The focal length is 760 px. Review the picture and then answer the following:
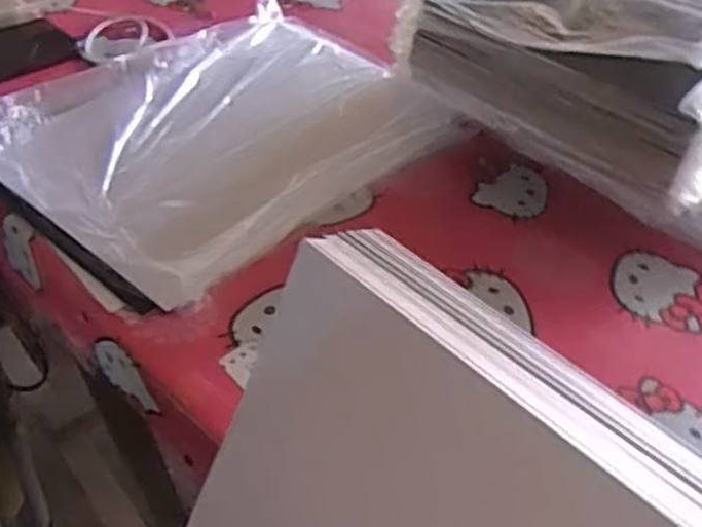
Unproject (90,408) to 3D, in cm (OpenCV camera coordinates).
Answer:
(-38.1, 21.2, 110.9)

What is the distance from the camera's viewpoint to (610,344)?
553mm

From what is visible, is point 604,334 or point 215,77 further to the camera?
point 215,77

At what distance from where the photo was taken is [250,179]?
0.646 m

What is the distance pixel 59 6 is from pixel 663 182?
0.658m

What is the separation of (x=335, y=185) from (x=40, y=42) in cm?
39.6

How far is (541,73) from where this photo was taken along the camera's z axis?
0.605 meters

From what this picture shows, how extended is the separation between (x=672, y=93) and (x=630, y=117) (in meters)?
0.032

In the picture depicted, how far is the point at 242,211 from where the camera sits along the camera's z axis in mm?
612

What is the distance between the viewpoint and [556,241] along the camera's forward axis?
25.09 inches

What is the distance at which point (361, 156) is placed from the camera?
664mm

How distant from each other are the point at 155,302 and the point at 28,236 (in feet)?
0.424

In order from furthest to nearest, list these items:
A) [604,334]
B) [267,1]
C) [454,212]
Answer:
[267,1], [454,212], [604,334]

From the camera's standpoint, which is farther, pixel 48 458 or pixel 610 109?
pixel 48 458

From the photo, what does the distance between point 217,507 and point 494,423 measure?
15.6 cm

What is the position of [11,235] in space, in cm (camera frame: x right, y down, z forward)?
(-26.7, -2.2, 59.8)

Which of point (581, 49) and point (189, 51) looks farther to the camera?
point (189, 51)

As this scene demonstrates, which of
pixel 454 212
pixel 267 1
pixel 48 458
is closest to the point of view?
pixel 454 212

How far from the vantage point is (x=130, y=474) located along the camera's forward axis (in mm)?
1109

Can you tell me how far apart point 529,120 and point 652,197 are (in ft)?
0.396

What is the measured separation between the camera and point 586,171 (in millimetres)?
604

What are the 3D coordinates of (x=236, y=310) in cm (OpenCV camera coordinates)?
(-8.2, 3.4, 54.4)

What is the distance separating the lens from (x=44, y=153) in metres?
0.643
